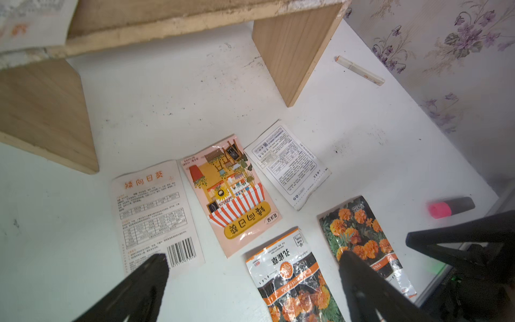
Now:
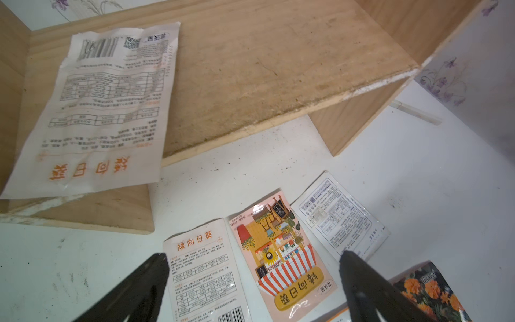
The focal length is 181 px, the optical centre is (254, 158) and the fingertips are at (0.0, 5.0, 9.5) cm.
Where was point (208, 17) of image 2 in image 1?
out of view
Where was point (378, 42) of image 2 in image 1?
out of view
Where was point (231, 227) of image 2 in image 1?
[183, 167]
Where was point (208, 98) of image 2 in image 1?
out of view
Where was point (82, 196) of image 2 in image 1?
out of view
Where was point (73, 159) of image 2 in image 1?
out of view
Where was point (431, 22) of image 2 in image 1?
out of view
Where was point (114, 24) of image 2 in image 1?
out of view
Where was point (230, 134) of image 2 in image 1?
[156, 22]
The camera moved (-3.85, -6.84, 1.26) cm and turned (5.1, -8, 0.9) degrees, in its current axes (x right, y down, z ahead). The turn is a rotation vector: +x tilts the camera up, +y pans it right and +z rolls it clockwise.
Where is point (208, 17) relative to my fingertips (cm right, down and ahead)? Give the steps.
Same point in image 1: out of view, so can't triangulate
Depth ≈ 20.6 cm
Right of the camera ≈ -5.3 cm
Down from the camera ≈ -15.2 cm
From the fingertips = (right, down, depth) − fingertips = (-5.3, -15.2, 20.6) − (0.0, 5.0, 9.5) = (-5.3, -20.2, 11.1) cm
If I closed now, would that point be between the fingertips? no
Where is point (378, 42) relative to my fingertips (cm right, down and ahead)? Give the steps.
Same point in image 1: out of view, so can't triangulate
Depth ≈ 19.4 cm
Right of the camera ≈ 13.3 cm
Down from the camera ≈ -11.7 cm
From the fingertips = (right, down, depth) − fingertips = (13.3, -11.7, 19.4) − (0.0, 5.0, 9.5) = (13.3, -16.7, 9.9) cm
If I closed now, would that point be between the fingertips? no
